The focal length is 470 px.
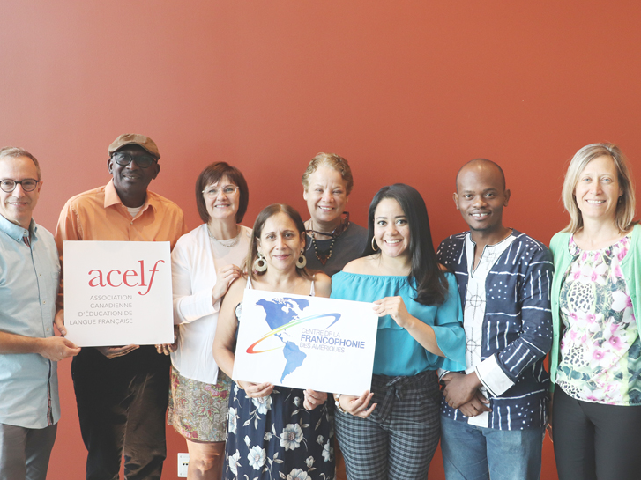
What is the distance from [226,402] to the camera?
2.12 metres

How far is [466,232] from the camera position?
1.97 m

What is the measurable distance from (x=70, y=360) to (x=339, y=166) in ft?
6.40

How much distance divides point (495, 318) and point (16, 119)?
2.73 m

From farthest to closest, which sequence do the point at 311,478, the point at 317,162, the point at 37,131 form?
the point at 37,131 → the point at 317,162 → the point at 311,478

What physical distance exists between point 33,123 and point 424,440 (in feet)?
8.58

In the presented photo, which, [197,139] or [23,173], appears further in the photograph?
[197,139]

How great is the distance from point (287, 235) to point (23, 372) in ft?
3.79

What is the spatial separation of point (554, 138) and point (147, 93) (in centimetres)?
222

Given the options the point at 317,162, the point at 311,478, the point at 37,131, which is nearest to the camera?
the point at 311,478

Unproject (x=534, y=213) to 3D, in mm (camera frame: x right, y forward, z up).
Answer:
(1147, 2508, 142)

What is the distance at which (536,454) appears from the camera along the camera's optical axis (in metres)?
1.76

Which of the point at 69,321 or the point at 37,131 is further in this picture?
the point at 37,131

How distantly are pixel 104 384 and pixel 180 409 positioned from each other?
0.36m

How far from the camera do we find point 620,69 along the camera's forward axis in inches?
95.4

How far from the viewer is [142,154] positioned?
2.10 m

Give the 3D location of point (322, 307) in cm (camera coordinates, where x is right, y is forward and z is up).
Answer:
(1, 172, -25)

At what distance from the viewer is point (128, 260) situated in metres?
2.01

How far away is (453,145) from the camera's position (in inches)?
98.5

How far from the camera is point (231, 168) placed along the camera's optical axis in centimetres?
214

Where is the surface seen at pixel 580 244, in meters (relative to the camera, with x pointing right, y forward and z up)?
(0.98, 1.76, -0.02)

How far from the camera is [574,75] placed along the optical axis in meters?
2.44

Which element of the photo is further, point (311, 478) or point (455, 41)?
point (455, 41)
